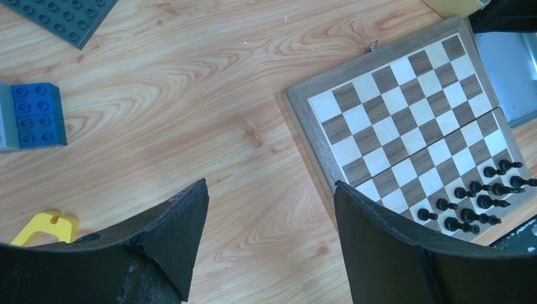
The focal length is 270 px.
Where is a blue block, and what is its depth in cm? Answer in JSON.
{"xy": [36, 97], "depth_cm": 27.2}
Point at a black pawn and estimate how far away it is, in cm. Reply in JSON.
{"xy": [452, 224], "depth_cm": 35.8}
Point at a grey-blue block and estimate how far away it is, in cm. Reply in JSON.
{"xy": [71, 18], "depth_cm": 29.2}
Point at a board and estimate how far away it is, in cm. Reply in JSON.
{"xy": [405, 132], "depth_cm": 35.5}
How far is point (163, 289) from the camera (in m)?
0.088
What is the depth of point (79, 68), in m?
0.300
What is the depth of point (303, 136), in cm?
33.5
